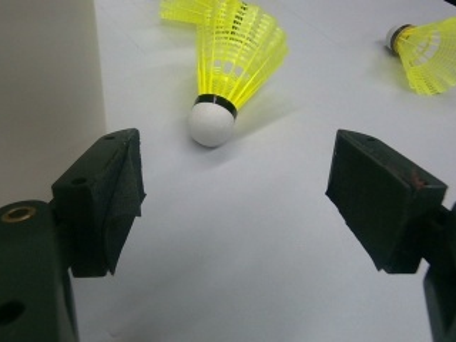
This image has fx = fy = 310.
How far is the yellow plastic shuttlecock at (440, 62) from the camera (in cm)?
26.5
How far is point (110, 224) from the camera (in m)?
0.082
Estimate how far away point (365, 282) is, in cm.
15.5
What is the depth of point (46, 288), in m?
0.054
